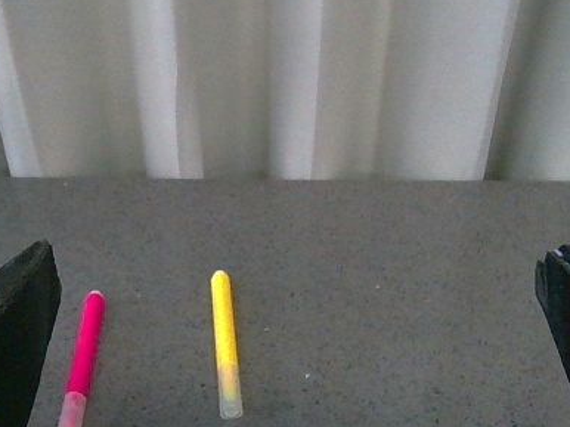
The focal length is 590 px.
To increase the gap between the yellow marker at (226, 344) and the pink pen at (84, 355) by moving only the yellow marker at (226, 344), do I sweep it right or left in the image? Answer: Right
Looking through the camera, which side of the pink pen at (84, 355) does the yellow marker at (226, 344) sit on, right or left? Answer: Right
